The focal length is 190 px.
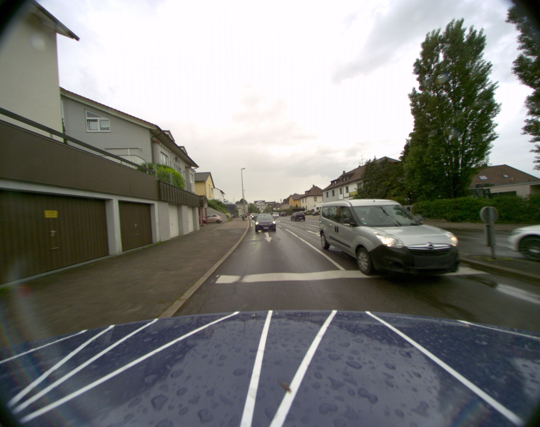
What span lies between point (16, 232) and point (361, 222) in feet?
29.5

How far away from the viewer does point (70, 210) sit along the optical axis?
19.4 feet

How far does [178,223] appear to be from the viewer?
14.2m

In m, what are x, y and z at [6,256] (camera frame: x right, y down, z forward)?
(-6.06, 0.95, 4.35)

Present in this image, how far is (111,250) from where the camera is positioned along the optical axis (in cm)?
723

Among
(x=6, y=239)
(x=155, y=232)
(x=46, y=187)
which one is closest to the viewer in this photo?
(x=6, y=239)

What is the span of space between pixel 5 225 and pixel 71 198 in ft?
5.07

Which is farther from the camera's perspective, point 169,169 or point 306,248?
point 169,169

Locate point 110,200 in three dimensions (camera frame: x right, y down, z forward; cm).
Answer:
(-612, -57, 720)

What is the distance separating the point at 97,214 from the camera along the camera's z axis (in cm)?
689

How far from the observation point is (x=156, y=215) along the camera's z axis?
34.0 feet

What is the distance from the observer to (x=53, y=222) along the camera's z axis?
5.39 metres

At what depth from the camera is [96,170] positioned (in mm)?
6538

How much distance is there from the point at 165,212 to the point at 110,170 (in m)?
4.42

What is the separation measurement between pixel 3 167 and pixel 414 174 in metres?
24.1

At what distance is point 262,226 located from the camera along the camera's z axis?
1538 centimetres

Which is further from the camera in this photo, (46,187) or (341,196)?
(341,196)

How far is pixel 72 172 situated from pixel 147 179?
3.93 m

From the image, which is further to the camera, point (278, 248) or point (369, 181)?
point (369, 181)

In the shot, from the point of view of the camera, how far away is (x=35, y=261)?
4890 millimetres

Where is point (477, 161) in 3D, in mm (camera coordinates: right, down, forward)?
(15491, -4061, 14229)

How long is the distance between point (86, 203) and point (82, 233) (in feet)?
3.47

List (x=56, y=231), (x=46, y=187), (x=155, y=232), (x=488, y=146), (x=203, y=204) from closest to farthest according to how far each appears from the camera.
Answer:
(x=46, y=187) < (x=56, y=231) < (x=155, y=232) < (x=488, y=146) < (x=203, y=204)
